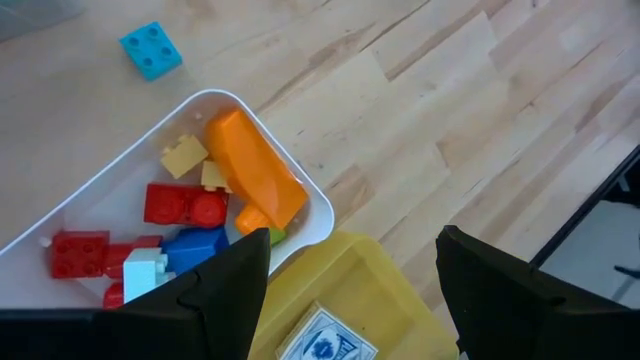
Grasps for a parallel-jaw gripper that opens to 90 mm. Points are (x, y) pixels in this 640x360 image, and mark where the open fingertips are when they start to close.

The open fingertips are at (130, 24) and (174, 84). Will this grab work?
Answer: Yes

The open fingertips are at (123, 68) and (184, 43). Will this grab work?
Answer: Yes

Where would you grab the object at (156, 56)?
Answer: [[123, 72], [183, 37]]

